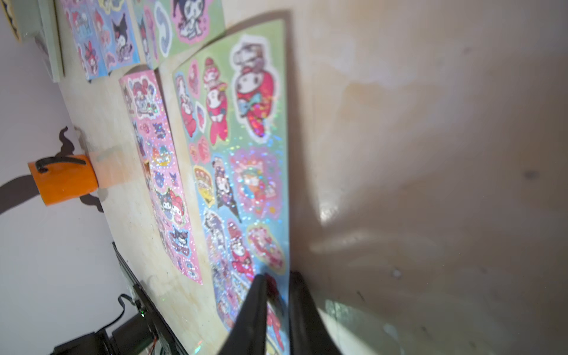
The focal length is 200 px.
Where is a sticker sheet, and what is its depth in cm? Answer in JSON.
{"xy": [139, 84], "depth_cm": 14.7}
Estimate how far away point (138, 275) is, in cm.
43.3
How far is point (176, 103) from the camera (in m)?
0.12
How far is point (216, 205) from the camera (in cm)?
11.2
